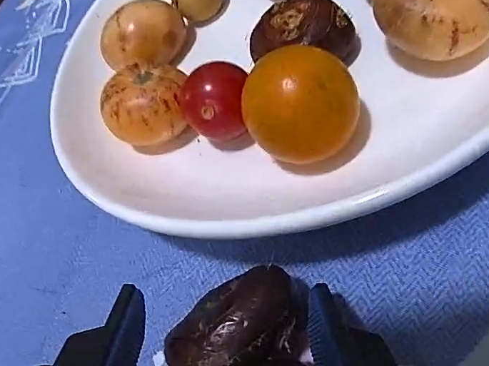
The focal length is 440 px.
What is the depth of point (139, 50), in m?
0.203
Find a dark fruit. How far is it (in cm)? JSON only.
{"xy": [235, 327], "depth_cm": 10.9}
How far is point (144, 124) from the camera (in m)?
0.173
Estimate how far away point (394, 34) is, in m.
0.136
